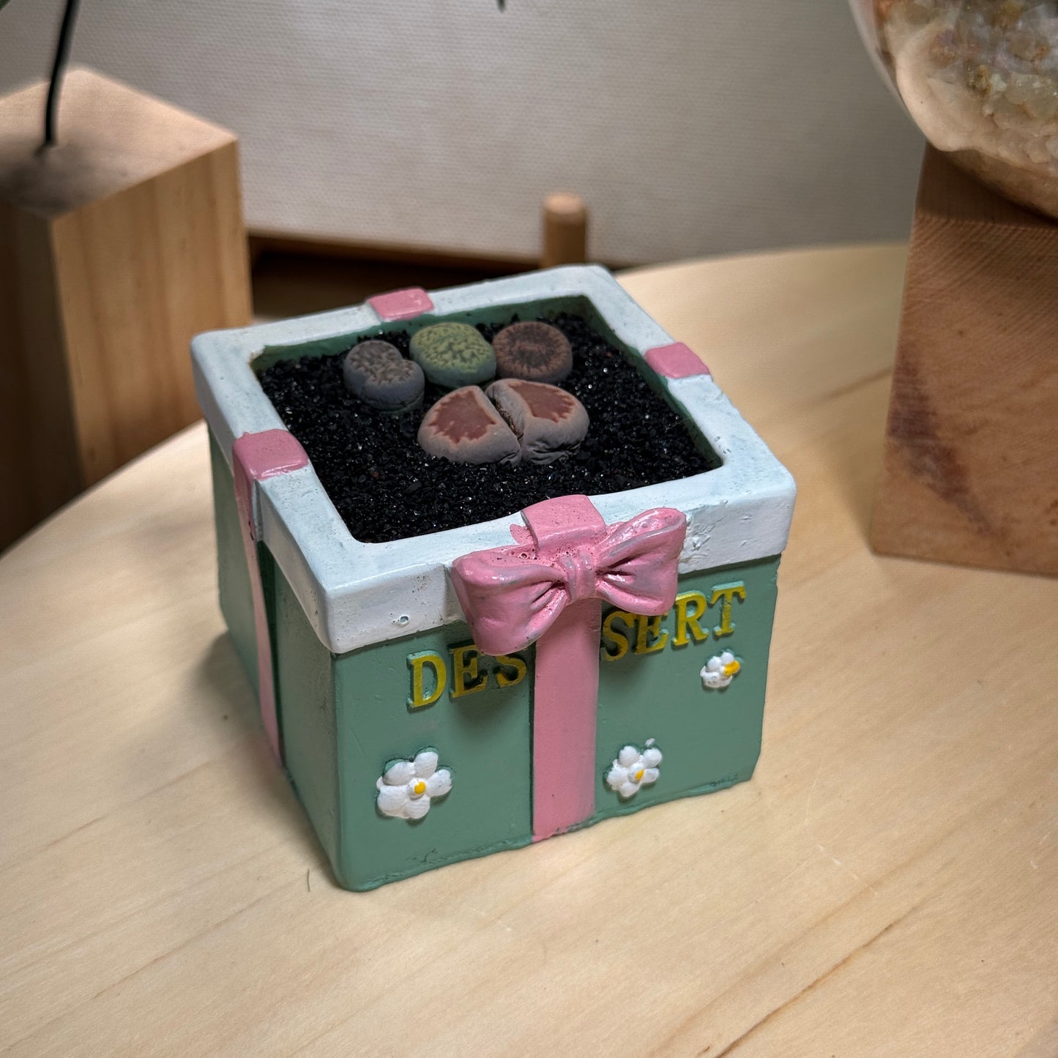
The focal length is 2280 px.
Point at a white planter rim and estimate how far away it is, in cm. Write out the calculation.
Location: (420, 566)
Opposite edges: (230, 465), (775, 460)
Size in the image = sqrt((775 - 230)^2 + (465 - 460)^2) = 545 px
Physical size: about 8.5 cm
Distance from the camera = focal length * physical size / size in the image = 2280 * 8.5 / 545 = 35.6 cm
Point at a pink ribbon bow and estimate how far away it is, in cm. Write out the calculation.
Location: (566, 627)
Opposite edges: (537, 839), (585, 496)
Size in the image = sqrt((585 - 537)^2 + (839 - 496)^2) = 346 px
Physical size: about 5.3 cm
Distance from the camera = focal length * physical size / size in the image = 2280 * 5.3 / 346 = 34.9 cm
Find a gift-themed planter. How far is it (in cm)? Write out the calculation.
Location: (493, 608)
Opposite edges: (222, 566), (768, 646)
Size in the image = sqrt((768 - 222)^2 + (646 - 566)^2) = 552 px
Physical size: about 8.8 cm
Distance from the camera = focal length * physical size / size in the image = 2280 * 8.8 / 552 = 36.3 cm
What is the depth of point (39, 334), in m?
0.476
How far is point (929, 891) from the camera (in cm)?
38.0
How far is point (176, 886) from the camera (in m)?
0.377
